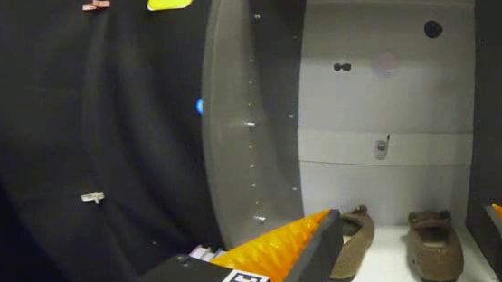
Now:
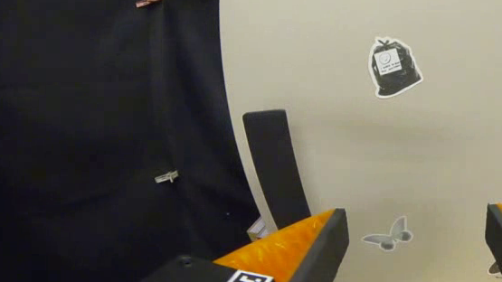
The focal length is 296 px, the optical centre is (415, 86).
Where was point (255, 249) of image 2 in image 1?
on the gripper
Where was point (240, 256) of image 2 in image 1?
on the gripper
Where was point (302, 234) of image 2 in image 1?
on the gripper
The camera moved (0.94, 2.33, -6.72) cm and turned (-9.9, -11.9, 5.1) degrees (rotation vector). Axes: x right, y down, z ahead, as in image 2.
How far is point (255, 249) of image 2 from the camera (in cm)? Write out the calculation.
In image 1: it moves with the camera, so can't triangulate
Depth ≈ 9.0 cm
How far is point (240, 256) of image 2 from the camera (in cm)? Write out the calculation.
In image 1: it moves with the camera, so can't triangulate
Depth ≈ 8.2 cm
